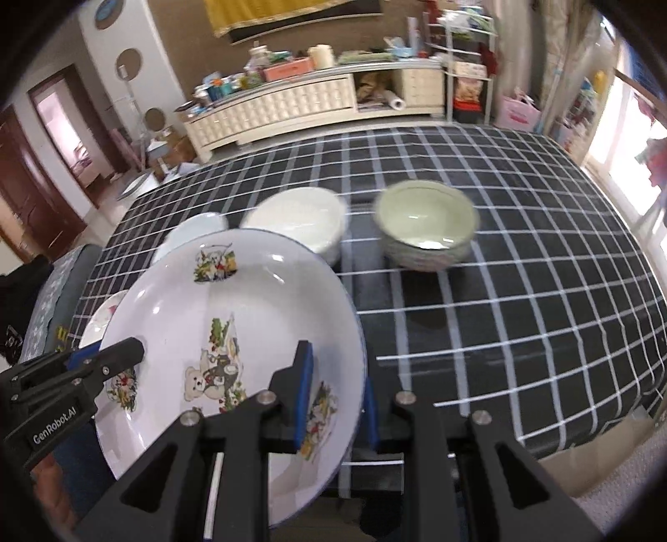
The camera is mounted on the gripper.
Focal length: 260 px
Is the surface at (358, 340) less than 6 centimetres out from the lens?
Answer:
No
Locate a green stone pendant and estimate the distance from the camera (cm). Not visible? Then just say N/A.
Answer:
N/A
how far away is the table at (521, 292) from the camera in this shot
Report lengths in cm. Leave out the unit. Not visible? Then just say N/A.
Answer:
21.3
